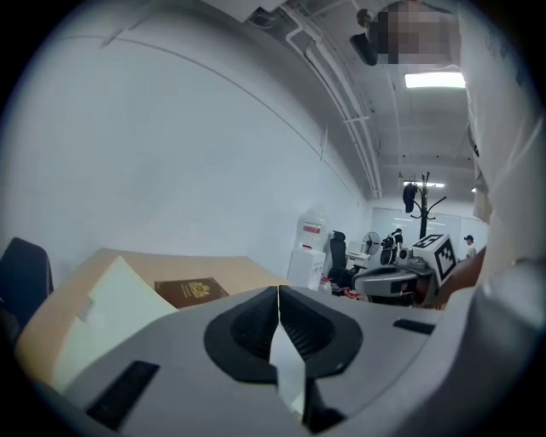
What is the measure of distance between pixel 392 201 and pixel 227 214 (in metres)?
5.298

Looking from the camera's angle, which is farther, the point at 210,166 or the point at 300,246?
the point at 300,246

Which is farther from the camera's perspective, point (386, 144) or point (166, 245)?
point (386, 144)

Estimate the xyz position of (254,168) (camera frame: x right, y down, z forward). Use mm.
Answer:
(-173, -435, 1028)

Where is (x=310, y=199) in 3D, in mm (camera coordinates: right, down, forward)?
(448, -273, 1619)

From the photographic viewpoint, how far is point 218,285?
17.15 inches

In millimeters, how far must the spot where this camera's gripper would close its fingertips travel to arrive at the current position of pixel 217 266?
732

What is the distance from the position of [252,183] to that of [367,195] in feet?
15.944

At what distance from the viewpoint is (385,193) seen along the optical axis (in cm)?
382.7

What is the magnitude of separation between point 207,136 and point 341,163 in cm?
245.0

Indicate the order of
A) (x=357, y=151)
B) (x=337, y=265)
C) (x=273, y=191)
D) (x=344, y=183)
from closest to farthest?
(x=273, y=191) → (x=337, y=265) → (x=357, y=151) → (x=344, y=183)

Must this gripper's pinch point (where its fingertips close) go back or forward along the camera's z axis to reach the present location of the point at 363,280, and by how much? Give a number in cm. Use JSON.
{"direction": "forward", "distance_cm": 6.2}

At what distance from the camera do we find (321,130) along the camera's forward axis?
1.707m

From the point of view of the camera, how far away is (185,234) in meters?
0.727

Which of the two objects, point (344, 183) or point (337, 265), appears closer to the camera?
point (337, 265)

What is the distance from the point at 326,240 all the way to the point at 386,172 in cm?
417.6

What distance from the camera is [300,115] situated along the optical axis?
135.4 cm

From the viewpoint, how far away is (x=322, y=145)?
175.1 cm

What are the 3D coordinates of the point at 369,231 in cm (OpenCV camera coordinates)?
(341.2, 40.9, 405.1)

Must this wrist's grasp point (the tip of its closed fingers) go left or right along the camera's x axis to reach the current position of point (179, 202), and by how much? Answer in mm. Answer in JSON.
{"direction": "left", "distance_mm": 598}

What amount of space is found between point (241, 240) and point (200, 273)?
47.5cm

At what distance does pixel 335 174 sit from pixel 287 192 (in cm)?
136.5

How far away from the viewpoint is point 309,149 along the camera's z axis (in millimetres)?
1522

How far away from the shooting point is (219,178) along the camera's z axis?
2.770ft

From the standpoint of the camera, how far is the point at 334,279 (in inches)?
67.27

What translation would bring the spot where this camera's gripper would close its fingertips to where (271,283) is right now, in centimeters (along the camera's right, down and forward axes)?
(-2.8, 28.8, 54.2)

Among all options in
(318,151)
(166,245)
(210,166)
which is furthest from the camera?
(318,151)
